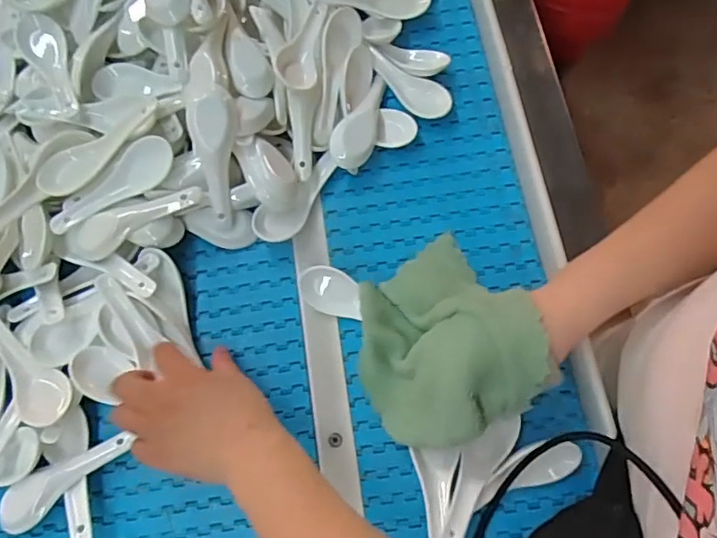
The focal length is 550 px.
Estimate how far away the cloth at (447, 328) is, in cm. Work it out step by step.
Endpoints: (428, 244), (520, 413)
Physical size: about 15.1 cm
Apparent size = sqrt((520 - 428)^2 + (413 - 244)^2) = 192 px
Distance from the camera = focal length * physical size / apparent size = 550 * 15.1 / 192 = 43.3 cm
